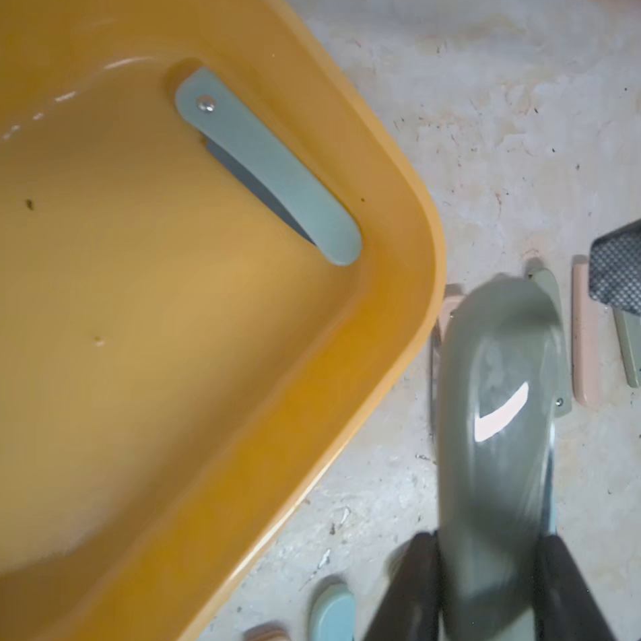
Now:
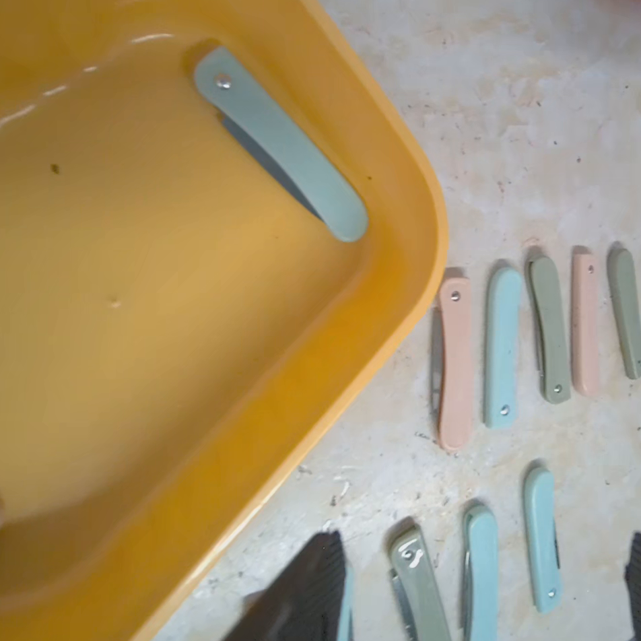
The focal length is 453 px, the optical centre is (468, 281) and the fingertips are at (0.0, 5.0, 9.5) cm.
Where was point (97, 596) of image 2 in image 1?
out of view
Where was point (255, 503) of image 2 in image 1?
[258, 545]
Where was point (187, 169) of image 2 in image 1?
[171, 197]
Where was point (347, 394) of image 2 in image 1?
[345, 433]
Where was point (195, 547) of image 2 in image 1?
[196, 592]
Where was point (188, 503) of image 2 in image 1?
[183, 549]
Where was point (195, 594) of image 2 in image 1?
[198, 640]
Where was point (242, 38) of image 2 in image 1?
[223, 57]
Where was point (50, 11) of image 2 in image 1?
[16, 42]
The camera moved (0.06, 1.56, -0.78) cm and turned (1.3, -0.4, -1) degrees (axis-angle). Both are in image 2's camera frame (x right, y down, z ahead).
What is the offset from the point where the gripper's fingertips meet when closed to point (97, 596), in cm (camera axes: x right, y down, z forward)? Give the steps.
In image 1: out of view, so can't triangulate
Depth by eye ≈ 17.0 cm
Right of the camera ≈ -14.0 cm
Down from the camera ≈ 11.1 cm
From the fingertips = (right, down, depth) - fingertips = (-14.0, 11.1, 17.0) - (0.0, 5.0, 9.5) = (-14.0, 6.1, 7.5) cm
Is that point where the fingertips would close? no
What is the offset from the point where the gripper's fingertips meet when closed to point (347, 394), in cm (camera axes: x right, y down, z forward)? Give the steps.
In image 1: (345, 433)
Lens distortion: small
Without the rotation = (345, 433) rotated by (-1.3, 0.4, 1) degrees = (345, 442)
Disparity in y = 442 - 394 = 48 px
Pixels from centre = 442 - 281 = 161 px
Depth = (focal length · move down - pixels from centre · move ahead) / disparity = (453 · 1.56 - 161 · (-0.78)) / 48 = (706.68 - (-125.58)) / 48 = 832.26 / 48 = 17.3 cm
Right of the camera ≈ -4.6 cm
Down from the camera ≈ 4.1 cm
From the fingertips = (right, down, depth) - fingertips = (-4.6, 4.1, 17.3) - (0.0, 5.0, 9.5) = (-4.6, -0.9, 7.8) cm
Is that point where the fingertips would close? no
